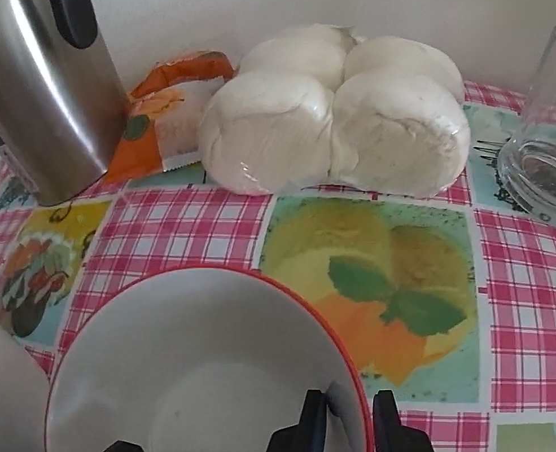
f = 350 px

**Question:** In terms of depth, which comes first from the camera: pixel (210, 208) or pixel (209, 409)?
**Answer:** pixel (209, 409)

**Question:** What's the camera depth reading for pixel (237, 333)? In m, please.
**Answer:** 0.131 m

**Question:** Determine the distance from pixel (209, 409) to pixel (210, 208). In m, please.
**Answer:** 0.122 m

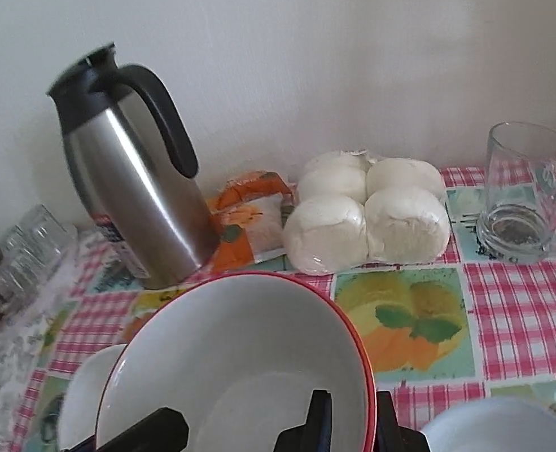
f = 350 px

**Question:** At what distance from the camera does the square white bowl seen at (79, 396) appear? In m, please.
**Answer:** 0.243 m

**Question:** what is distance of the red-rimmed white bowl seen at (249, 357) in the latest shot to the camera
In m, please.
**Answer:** 0.157 m

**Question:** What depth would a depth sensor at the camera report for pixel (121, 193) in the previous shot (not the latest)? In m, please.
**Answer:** 0.252 m

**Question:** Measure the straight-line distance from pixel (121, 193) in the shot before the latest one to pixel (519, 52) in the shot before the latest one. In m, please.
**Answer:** 0.395 m

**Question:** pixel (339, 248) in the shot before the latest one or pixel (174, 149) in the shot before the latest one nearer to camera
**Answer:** pixel (339, 248) in the shot before the latest one

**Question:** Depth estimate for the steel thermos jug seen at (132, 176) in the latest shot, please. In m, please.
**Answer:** 0.330 m

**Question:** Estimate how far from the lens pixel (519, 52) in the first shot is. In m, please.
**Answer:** 0.271 m

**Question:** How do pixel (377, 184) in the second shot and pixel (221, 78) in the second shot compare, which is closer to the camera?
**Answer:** pixel (377, 184) in the second shot

